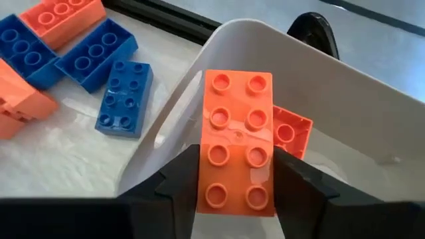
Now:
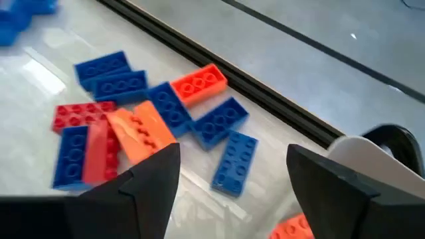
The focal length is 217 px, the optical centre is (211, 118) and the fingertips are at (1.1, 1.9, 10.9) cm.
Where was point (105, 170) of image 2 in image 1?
out of view
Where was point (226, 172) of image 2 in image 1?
[110, 111]
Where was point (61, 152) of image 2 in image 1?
out of view
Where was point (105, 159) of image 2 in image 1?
out of view
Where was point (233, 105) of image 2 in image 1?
[112, 28]
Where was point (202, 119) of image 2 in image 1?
[73, 53]
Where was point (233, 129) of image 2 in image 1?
[117, 58]
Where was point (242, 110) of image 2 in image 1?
[123, 32]
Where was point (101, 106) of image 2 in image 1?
out of view
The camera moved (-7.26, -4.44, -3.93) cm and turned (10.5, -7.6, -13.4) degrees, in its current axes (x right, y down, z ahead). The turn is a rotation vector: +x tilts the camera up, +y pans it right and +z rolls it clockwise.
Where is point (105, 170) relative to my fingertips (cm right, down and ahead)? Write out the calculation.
Match in image 1: out of view, so can't triangulate
Depth by eye ~ 20.7 cm
Right of the camera = (x - centre x) * depth / focal length = (105 - 211) * 20.7 / 217 = -10.1 cm
Down from the camera = (y - centre y) * depth / focal length = (170 - 118) * 20.7 / 217 = 5.0 cm
From the fingertips = (right, down, depth) - fingertips = (-10.1, 5.0, 20.7) - (1.1, 1.9, 10.9) = (-11.2, 3.1, 9.8) cm
Between the fingers? no
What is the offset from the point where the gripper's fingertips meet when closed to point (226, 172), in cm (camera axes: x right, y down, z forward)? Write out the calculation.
Match in image 1: (110, 111)
Lens distortion: small
With the camera's turn undone = (110, 111) rotated by (-10.5, 7.6, 13.4) degrees = (142, 131)
Parallax in x = 142 - 226 = -84 px
Pixels from centre = 142 - 211 = -69 px
Depth = (focal length * move right - pixels from centre * move ahead) / parallax = (217 * (-7.26) - (-69) * (-3.93)) / (-84) = (-1575.42 - 271.17) / (-84) = -1846.59 / (-84) = 22.0 cm
Right of the camera = (x - centre x) * depth / focal length = (226 - 211) * 22.0 / 217 = 1.5 cm
Down from the camera = (y - centre y) * depth / focal length = (172 - 118) * 22.0 / 217 = 5.5 cm
From the fingertips = (right, down, depth) - fingertips = (1.5, 5.5, 22.0) - (1.1, 1.9, 10.9) = (0.4, 3.6, 11.1) cm
Between the fingers? no
